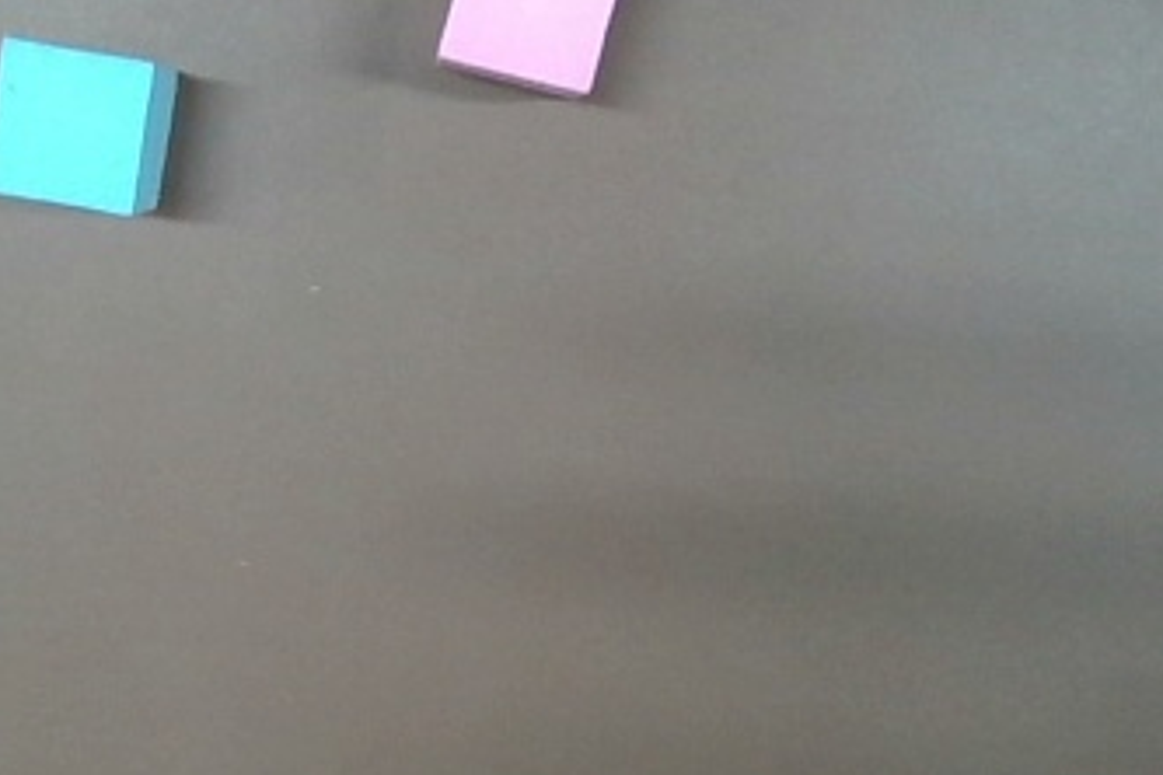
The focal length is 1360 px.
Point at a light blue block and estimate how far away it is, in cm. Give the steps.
Location: (82, 120)
Opposite edges: (66, 202), (92, 51)
Span in pixels = √((92 − 66)² + (202 − 51)²) = 153 px
Physical span ≈ 5.8 cm
Depth = focal length × physical span / span in pixels = 1360 × 5.8 / 153 = 51.6 cm
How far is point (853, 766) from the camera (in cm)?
62.2
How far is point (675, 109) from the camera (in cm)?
57.3
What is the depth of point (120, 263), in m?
0.586
